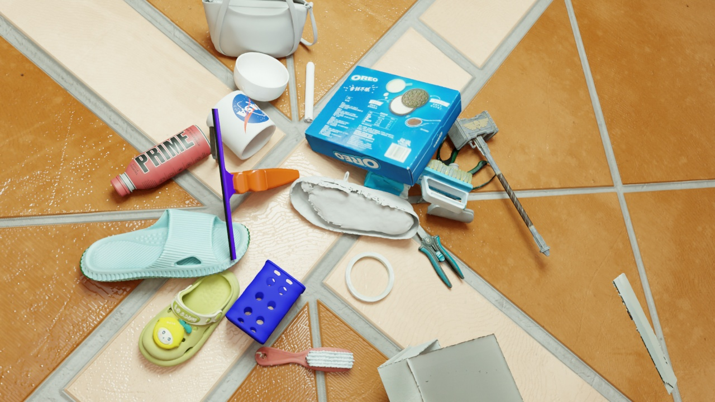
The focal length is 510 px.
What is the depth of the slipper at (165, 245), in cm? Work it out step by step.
Edges: (83, 252), (248, 244)
Actual span across the line of sight: about 27.7 cm
Span in the image = sqrt((248 - 83)^2 + (252 - 244)^2) = 165 px
Distance from the camera = focal length * actual span / span in the image = 510 * 27.7 / 165 = 85.6 cm
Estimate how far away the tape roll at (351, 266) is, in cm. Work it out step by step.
Edges: (369, 252), (369, 302)
Actual span across the line of sight: about 9.5 cm
Span in the image = 302 - 252 = 50 px
Distance from the camera = focal length * actual span / span in the image = 510 * 9.5 / 50 = 96.9 cm
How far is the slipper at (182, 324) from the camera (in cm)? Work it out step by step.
Edges: (234, 274), (149, 361)
Actual span across the line of sight: about 19.9 cm
Span in the image = sqrt((234 - 149)^2 + (361 - 274)^2) = 122 px
Distance from the camera = focal length * actual span / span in the image = 510 * 19.9 / 122 = 83.2 cm
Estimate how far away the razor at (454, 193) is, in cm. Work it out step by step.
Edges: (450, 163), (450, 219)
Actual span across the line of sight: about 11.1 cm
Span in the image = 219 - 163 = 56 px
Distance from the camera = focal length * actual span / span in the image = 510 * 11.1 / 56 = 101.1 cm
